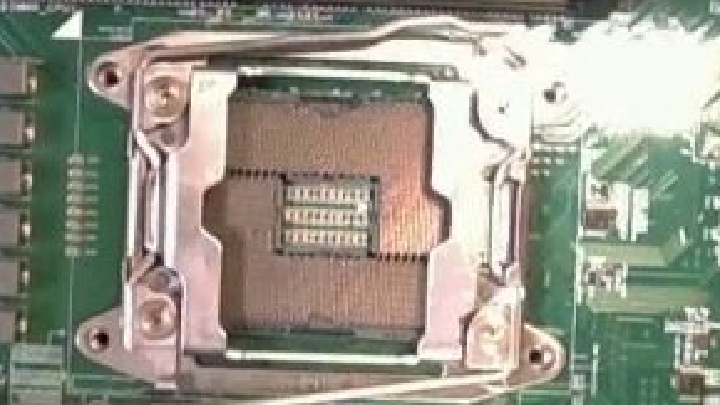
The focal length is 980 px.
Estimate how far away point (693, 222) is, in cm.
20.4
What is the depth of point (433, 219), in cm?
20.5
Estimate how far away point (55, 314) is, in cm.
20.9
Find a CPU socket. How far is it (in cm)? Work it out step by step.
Pixel: (326, 200)
Edge pixels: (130, 212), (525, 212)
Span in the image = 525 - 130 = 395 px
Real span ≈ 8.2 cm
Depth = focal length · real span / span in the image = 980 · 8.2 / 395 = 20.3 cm
